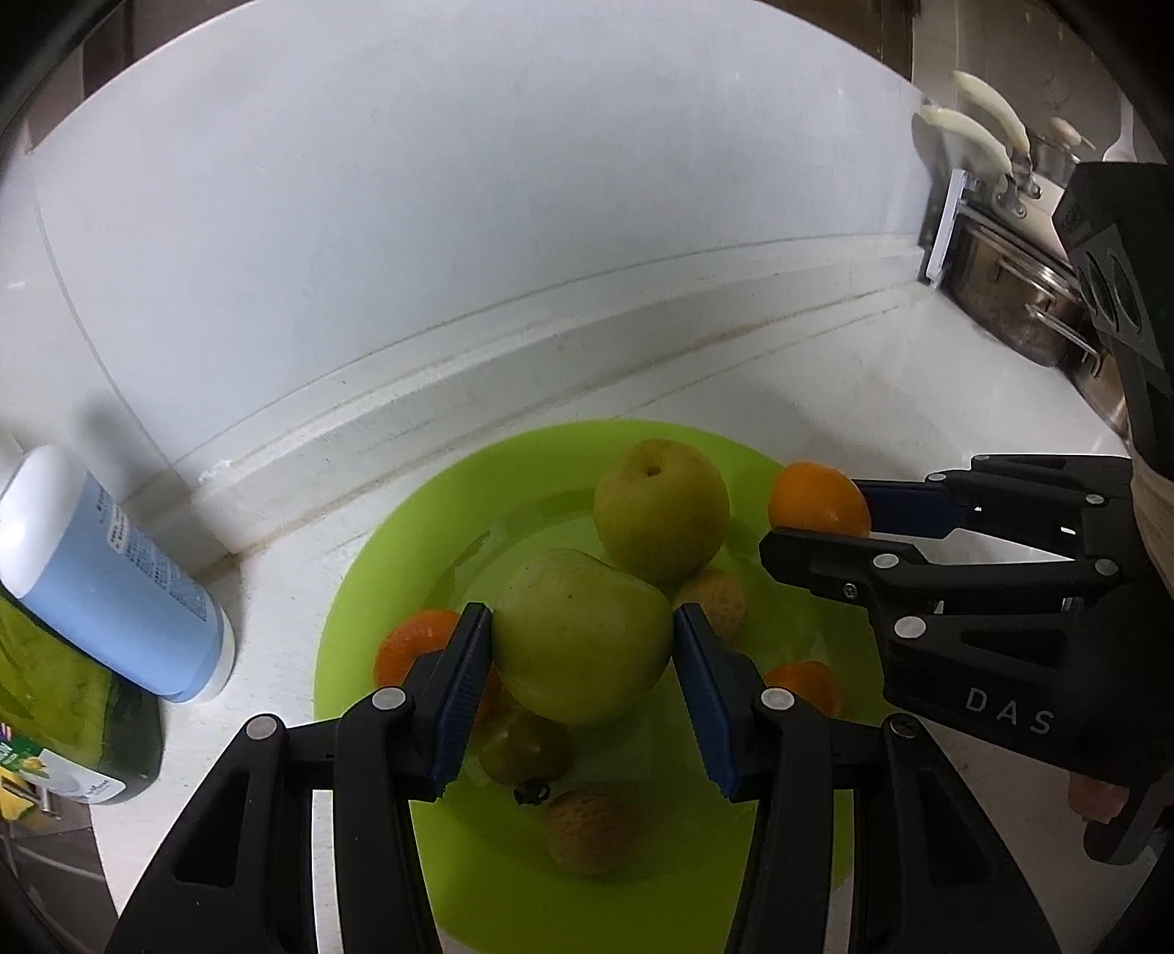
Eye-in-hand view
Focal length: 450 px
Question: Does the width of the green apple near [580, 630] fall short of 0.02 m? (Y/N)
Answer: N

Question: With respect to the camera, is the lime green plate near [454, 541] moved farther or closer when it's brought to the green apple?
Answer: Closer

